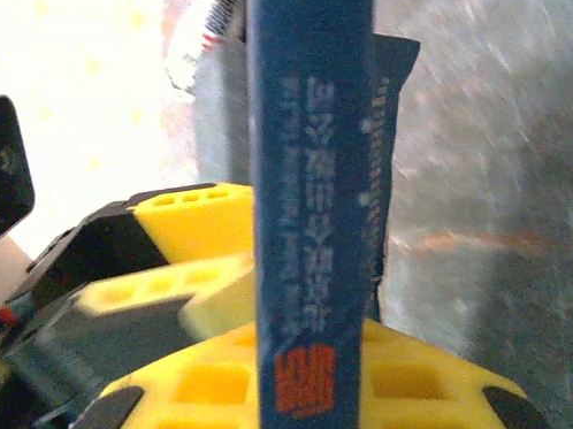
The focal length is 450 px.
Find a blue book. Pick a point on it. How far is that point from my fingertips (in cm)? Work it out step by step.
Where the fingertips would meet: pixel (312, 336), depth ≈ 9.3 cm
Blue book: pixel (310, 38), depth ≈ 4.1 cm
Ahead = object depth - fingertip depth = 4.1 - 9.3 = -5.2 cm
Right of the fingertips ≈ 0.0 cm
Down from the fingertips ≈ -4.7 cm
Total distance = √(ahead² + right² + down²) = √((-5.2)² + 0.0² + (-4.7)²) = 7.0 cm
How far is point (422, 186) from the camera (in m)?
0.18
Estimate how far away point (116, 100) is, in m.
0.67
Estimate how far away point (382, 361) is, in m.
0.07
